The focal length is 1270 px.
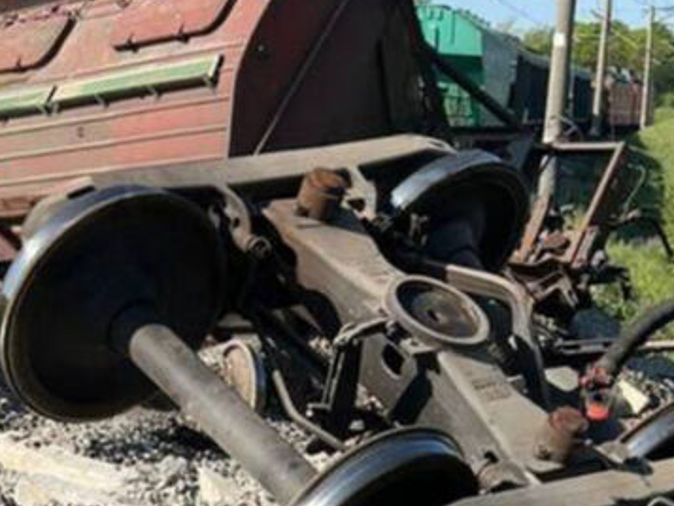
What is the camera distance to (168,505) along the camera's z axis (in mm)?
5247

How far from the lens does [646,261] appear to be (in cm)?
2149

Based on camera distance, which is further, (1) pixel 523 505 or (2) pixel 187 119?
(2) pixel 187 119

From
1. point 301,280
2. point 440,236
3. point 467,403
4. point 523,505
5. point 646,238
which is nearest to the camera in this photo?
point 523,505

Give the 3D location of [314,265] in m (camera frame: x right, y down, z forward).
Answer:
(-0.08, 0.05, 4.76)

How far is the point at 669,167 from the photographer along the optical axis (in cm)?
3832

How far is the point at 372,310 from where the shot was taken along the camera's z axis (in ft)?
14.5

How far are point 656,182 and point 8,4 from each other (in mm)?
28459

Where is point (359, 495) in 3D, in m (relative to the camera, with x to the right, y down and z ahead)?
(0.06, 0.62, 3.24)

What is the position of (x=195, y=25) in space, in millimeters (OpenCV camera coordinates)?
(-803, -1314, 7645)

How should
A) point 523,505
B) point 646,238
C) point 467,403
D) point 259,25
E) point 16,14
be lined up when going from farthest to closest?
point 646,238
point 16,14
point 259,25
point 467,403
point 523,505

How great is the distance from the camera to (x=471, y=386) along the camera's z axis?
13.1 feet

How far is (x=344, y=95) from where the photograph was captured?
8.14 meters

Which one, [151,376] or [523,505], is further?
[151,376]

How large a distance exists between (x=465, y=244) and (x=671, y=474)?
2228 mm

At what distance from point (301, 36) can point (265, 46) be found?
32cm

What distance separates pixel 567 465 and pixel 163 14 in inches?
201

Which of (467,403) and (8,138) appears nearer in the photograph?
(467,403)

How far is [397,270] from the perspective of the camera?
15.5 ft

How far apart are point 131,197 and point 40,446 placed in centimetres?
249

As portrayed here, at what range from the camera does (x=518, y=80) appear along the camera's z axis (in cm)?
2864

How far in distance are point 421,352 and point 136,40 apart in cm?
442

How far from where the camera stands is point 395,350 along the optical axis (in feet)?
13.9
